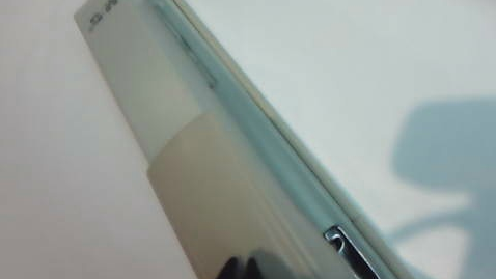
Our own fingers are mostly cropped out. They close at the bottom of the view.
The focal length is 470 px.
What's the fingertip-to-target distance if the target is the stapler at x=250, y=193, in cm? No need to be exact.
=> The gap is 2 centimeters.
